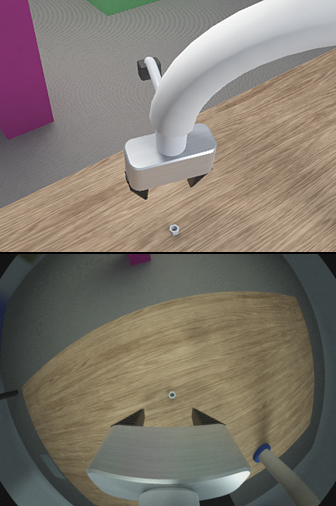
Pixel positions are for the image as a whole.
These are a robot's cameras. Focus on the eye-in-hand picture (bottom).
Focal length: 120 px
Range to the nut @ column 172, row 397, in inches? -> 11.4 in.
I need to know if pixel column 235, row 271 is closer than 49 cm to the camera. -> No.
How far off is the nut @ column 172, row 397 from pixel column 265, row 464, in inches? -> 17.3 in.
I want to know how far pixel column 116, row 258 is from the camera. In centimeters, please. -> 100.0 cm.
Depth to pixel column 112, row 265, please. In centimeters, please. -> 101.5 cm.
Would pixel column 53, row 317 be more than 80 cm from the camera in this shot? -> Yes.
